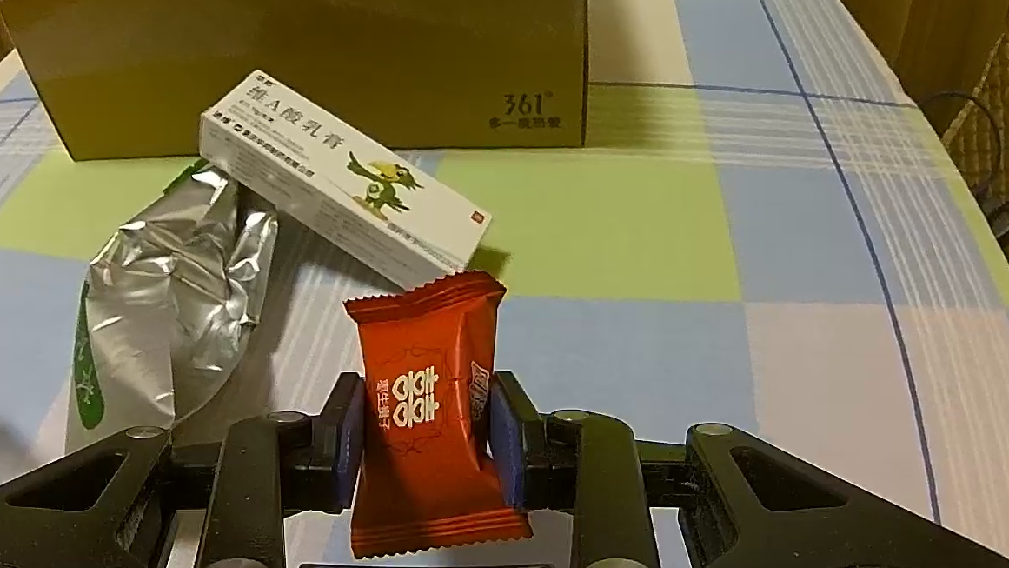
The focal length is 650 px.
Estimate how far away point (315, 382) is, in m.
0.28
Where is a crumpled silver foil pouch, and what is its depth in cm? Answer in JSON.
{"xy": [183, 291], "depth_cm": 28.3}
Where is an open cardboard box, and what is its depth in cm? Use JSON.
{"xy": [307, 47], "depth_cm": 35.6}
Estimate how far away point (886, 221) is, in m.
0.30
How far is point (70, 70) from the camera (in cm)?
38.7
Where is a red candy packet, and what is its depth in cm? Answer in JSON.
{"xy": [428, 404], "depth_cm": 11.7}
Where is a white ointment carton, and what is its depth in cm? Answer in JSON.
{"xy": [341, 184], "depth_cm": 29.3}
